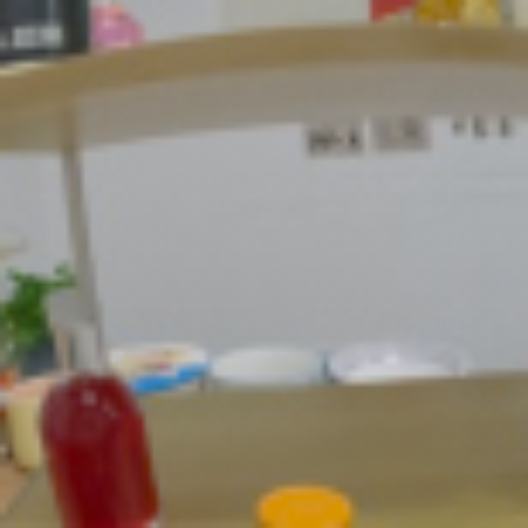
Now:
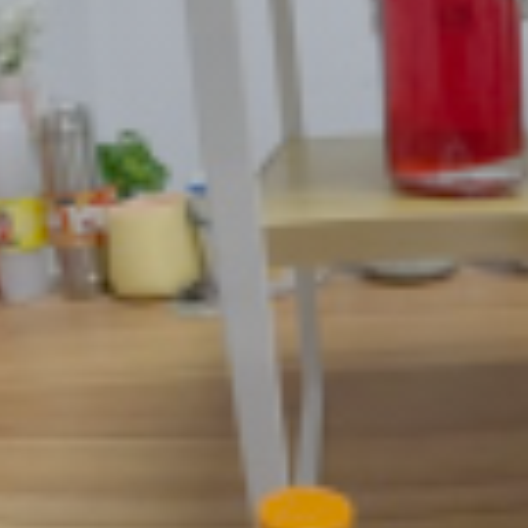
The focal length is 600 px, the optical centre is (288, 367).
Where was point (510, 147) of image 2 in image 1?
[137, 525]
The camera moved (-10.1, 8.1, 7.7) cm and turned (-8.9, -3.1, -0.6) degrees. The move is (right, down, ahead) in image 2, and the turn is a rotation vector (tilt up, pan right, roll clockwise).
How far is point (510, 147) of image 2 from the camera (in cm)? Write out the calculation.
In image 1: (137, 525)
Lens distortion: too large to triangulate
Estimated depth ≈ 14.0 cm
